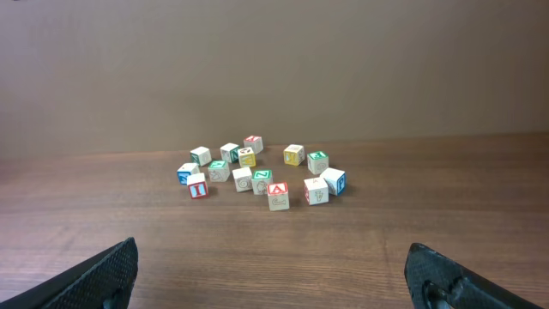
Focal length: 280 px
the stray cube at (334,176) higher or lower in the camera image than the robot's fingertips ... Higher.
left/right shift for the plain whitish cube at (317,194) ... Right: 6.7 cm.
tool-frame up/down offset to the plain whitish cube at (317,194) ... Down: 15.6 cm.
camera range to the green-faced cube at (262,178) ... 45.7 cm.
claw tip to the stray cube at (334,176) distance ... 35.5 cm.
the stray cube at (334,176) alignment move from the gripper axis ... Right: 9.7 cm and down: 14.2 cm.
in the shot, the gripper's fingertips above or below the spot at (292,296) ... Above.
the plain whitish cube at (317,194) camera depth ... 41.6 cm.
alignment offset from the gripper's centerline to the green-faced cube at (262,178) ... Left: 1.8 cm and down: 15.6 cm.
